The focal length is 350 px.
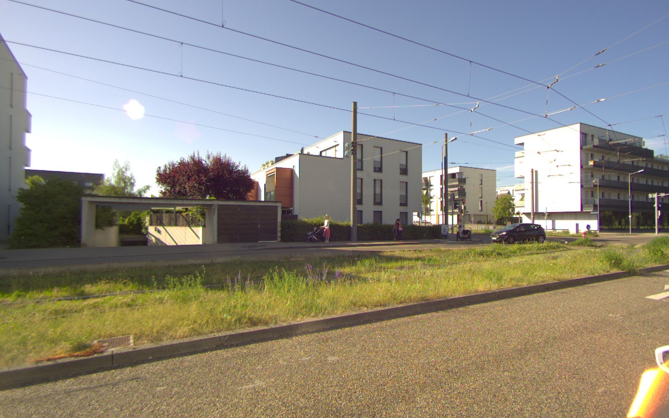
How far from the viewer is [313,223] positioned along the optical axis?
24.2 meters

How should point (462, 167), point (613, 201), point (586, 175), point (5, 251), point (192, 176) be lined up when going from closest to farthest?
point (5, 251), point (192, 176), point (586, 175), point (613, 201), point (462, 167)

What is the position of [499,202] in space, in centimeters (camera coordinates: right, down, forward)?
(3169, -116, 6682)

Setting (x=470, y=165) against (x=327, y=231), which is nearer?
(x=327, y=231)

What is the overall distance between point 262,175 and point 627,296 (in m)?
32.9

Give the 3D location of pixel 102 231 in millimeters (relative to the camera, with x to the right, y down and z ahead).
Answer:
(-16625, 1545, 24889)

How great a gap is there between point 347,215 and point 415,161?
9.90m

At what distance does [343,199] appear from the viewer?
98.9 ft

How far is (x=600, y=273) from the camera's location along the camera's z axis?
8.56 metres

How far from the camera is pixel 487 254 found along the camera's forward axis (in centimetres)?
1406

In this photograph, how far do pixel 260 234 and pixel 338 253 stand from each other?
9573 millimetres

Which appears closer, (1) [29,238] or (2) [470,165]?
(1) [29,238]

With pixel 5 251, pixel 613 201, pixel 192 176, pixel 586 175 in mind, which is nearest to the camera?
pixel 5 251

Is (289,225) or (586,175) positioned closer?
(289,225)

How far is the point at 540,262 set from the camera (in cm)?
1075

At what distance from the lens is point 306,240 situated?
2252cm

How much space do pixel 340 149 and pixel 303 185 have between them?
493 centimetres

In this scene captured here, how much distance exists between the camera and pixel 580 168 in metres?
54.4

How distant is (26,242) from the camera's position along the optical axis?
17218 mm

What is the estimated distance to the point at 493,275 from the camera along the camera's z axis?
736cm

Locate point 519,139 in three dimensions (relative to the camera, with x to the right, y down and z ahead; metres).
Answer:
(33.30, -11.95, 62.43)

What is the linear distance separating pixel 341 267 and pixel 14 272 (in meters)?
8.87

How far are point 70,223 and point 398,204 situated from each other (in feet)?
82.9
